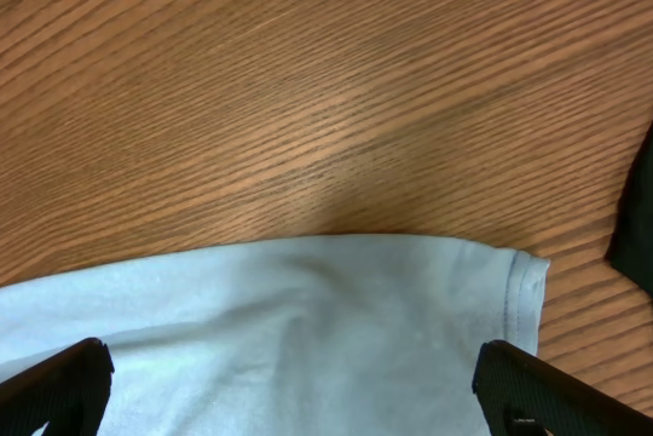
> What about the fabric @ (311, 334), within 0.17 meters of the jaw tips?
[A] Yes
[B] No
[A] Yes
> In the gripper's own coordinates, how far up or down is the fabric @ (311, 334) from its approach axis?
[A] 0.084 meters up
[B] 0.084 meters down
[B] 0.084 meters down
